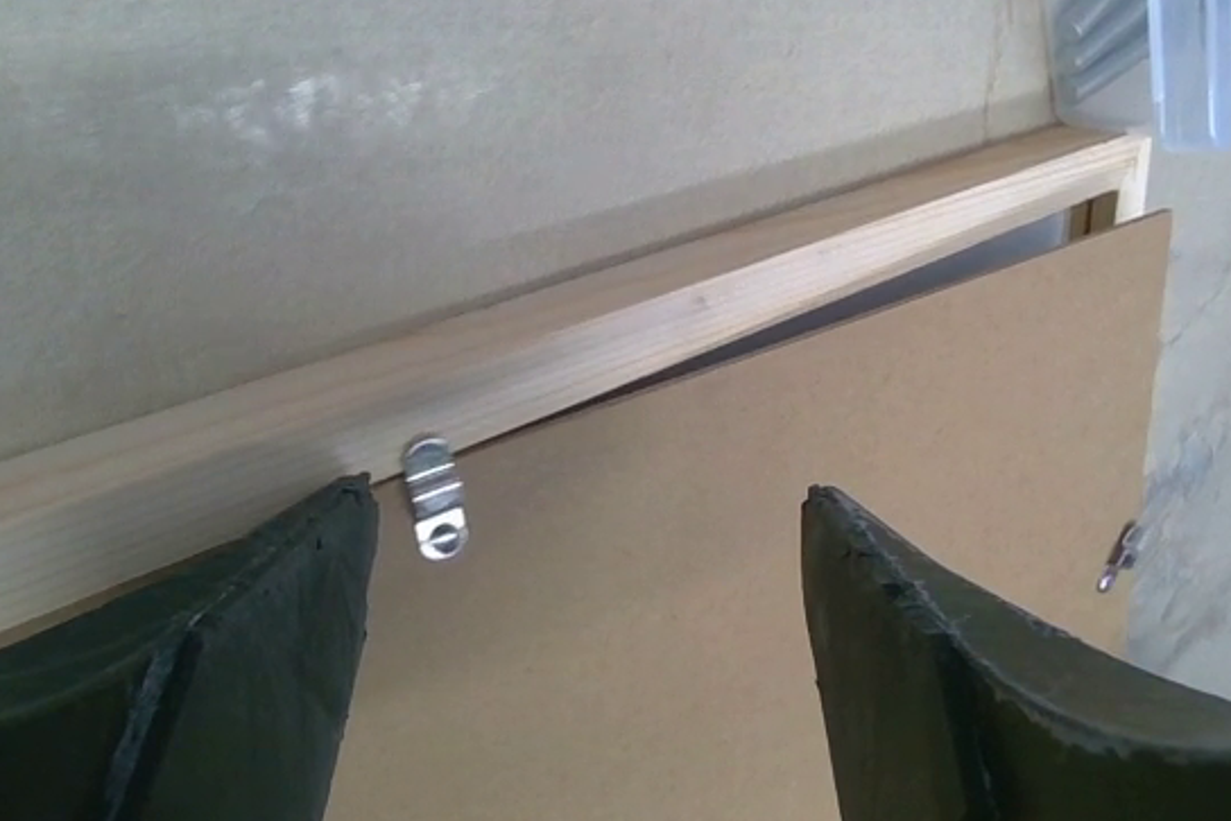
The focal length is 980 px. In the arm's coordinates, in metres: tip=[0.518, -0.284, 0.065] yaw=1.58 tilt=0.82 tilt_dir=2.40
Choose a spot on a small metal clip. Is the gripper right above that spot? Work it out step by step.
Small metal clip: pixel (431, 473)
Where the gripper would land: (514, 453)
Offset right in the image ≈ -0.016 m
Offset up in the image ≈ 0.000 m
Image right, in the arm's axes = (cos(yaw), sin(yaw)) = (cos(1.58), sin(1.58)) = (-0.009, 1.000)
Image up, in the arm's axes = (-sin(yaw), cos(yaw)) = (-1.000, -0.009)
Move = offset right × image right + offset up × image up = -0.016 × (-0.009, 1.000) + 0.000 × (-1.000, -0.009) = (0.000, -0.016) m
New position = tip + move = (0.518, -0.284) + (0.000, -0.016) = (0.518, -0.300) m
Distance to move = √(0.000² + (-0.016)²) = 0.016 m
Lined up (within 0.02 m)? 0.016 < 0.02, so yes
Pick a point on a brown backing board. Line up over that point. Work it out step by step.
Brown backing board: pixel (582, 733)
Where the gripper would land: (514, 453)
Offset right in the image ≈ 0.014 m
Offset up in the image ≈ -0.064 m
Image right, in the arm's axes = (cos(yaw), sin(yaw)) = (cos(1.58), sin(1.58)) = (-0.009, 1.000)
Image up, in the arm's axes = (-sin(yaw), cos(yaw)) = (-1.000, -0.009)
Move = offset right × image right + offset up × image up = 0.014 × (-0.009, 1.000) + (-0.064) × (-1.000, -0.009) = (0.064, 0.015) m
New position = tip + move = (0.518, -0.284) + (0.064, 0.015) = (0.582, -0.269) m
Distance to move = √(0.064² + 0.015²) = 0.066 m
Lined up before moving (within 0.02 m)? 0.066 ≥ 0.02, so no
